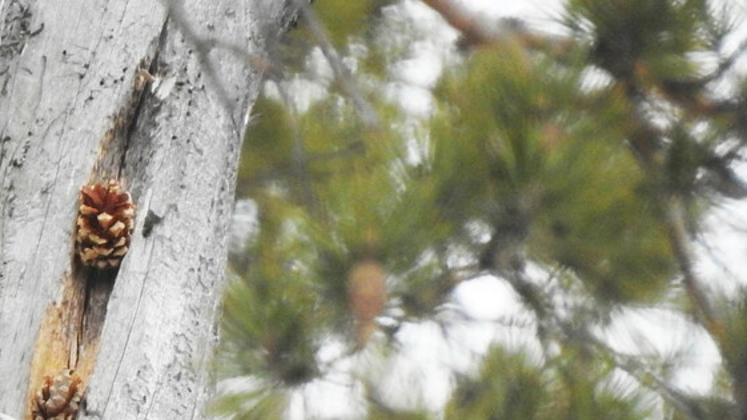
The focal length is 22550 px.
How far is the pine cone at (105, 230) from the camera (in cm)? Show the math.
Endpoints: (111, 180), (98, 269)
True size ~ 5.1 cm
Size in pixels = sqrt((111 - 98)**2 + (269 - 180)**2) = 90 px
Distance from the camera = focal length * true size / size in pixels = 22550 * 5.1 / 90 = 1277.8 cm
